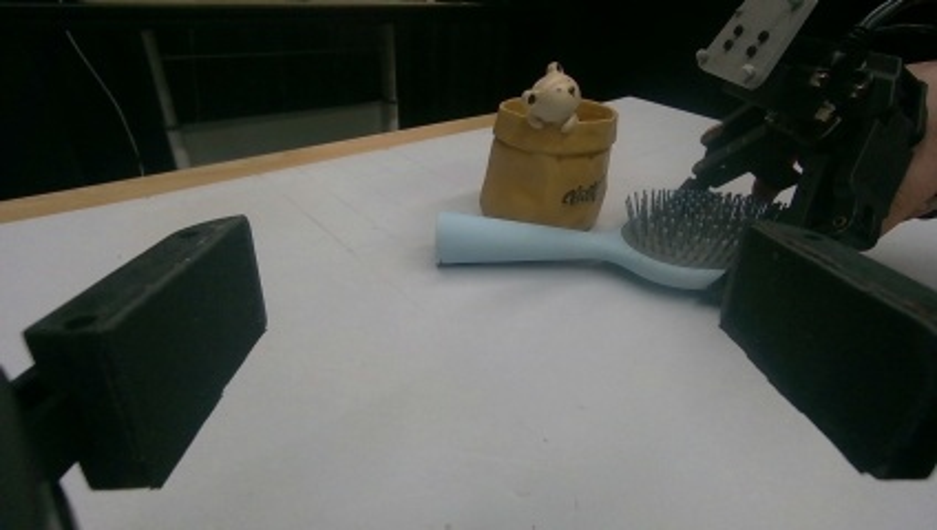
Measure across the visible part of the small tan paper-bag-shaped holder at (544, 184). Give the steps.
Real size ≈ 7.3 cm
Edge pixels: (491, 149), (606, 170)
Apparent size = √((606 − 491)² + (170 − 149)²) = 117 px
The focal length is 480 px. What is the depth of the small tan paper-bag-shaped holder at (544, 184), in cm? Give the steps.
Depth = focal length × real size ÷ apparent size = 480 × 7.3 ÷ 117 = 29.9 cm
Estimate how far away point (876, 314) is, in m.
0.061
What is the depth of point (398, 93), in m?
1.872
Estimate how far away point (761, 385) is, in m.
0.209
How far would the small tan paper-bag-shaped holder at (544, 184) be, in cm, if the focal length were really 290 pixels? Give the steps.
Depth = focal length × real size ÷ apparent size = 290 × 7.3 ÷ 117 = 18.1 cm
